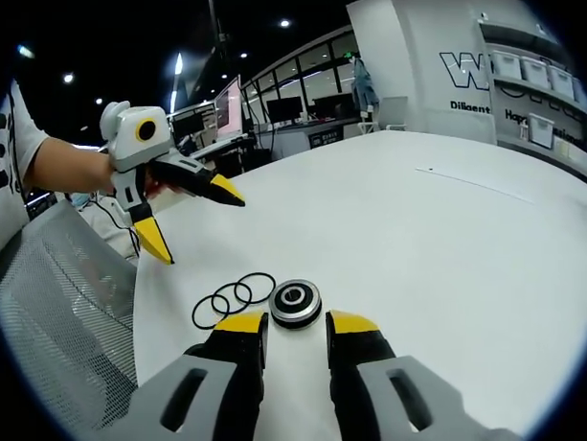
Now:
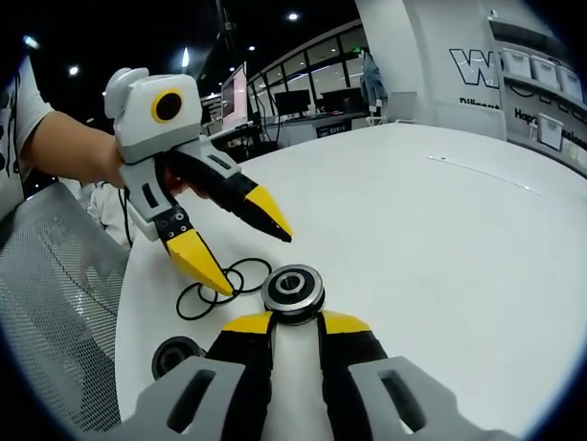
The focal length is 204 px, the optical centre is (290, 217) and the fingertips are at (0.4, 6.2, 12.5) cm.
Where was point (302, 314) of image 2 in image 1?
[303, 321]
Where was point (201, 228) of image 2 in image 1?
[203, 242]
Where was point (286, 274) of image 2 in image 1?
[289, 288]
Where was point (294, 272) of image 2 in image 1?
[296, 286]
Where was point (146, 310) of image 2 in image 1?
[163, 320]
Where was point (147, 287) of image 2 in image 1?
[161, 298]
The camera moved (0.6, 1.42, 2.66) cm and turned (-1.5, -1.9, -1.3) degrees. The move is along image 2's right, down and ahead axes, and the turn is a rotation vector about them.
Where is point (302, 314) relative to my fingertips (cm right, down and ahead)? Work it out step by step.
Same point in image 1: (303, 321)
Lens distortion: small
Without the rotation = (303, 321) rotated by (1.5, 1.9, 1.3) degrees = (307, 315)
Shift in x = 307 - 302 = 5 px, too small to triangulate
Depth ~ 11.7 cm
Right of the camera ~ 0.7 cm
Down from the camera ~ 6.1 cm
Offset = (right, down, depth) - fingertips = (0.7, 6.1, 11.7) - (0.4, 6.2, 12.5) = (0.3, -0.1, -0.8) cm
Between the fingers? yes
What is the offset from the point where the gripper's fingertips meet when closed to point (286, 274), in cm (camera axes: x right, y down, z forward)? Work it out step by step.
Same point in image 1: (289, 288)
Lens distortion: small
Without the rotation = (289, 288) rotated by (1.5, 1.9, 1.3) degrees = (294, 282)
Shift in x = 294 - 286 = 8 px, too small to triangulate
Depth ~ 13.6 cm
Right of the camera = (x - centre x) * depth / focal length = (286 - 290) * 13.6 / 204 = -0.3 cm
Down from the camera = (y - centre y) * depth / focal length = (274 - 217) * 13.6 / 204 = 3.8 cm
Offset = (right, down, depth) - fingertips = (-0.3, 3.8, 13.6) - (0.4, 6.2, 12.5) = (-0.7, -2.4, 1.1) cm
Between the fingers? no
